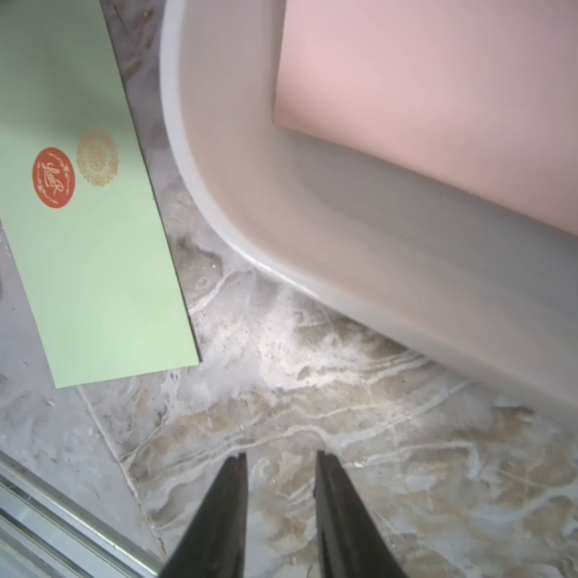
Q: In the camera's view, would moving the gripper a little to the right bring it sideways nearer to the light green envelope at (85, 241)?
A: No.
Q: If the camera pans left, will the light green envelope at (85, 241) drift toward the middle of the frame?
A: Yes.
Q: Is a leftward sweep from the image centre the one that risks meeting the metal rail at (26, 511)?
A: Yes.
